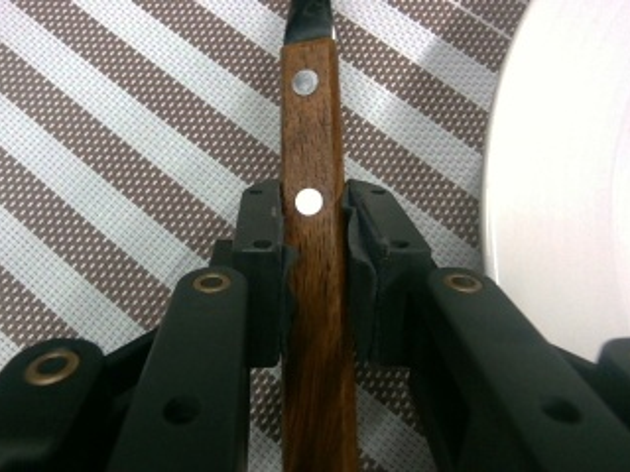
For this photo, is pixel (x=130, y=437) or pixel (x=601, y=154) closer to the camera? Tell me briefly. Pixel (x=130, y=437) is in front.
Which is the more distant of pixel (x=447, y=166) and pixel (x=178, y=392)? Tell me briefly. Looks like pixel (x=447, y=166).
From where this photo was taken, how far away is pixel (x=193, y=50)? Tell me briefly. Somewhere near 4.8 in.
